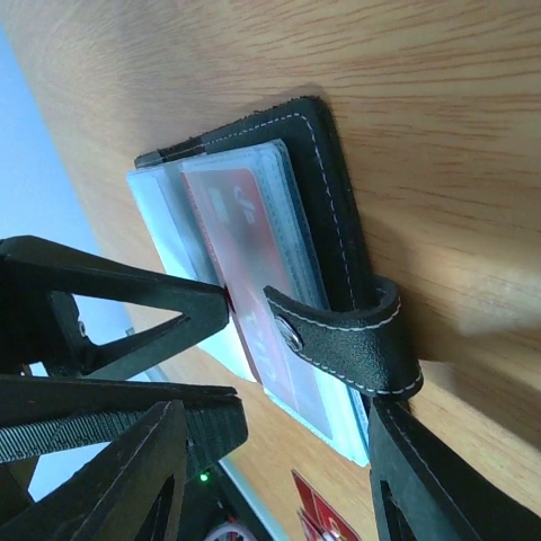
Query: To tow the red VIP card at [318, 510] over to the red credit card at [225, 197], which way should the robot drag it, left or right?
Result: Left
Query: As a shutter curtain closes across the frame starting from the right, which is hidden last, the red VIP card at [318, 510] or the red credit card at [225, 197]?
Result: The red credit card
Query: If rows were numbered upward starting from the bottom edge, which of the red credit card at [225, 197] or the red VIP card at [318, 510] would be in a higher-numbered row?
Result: The red credit card
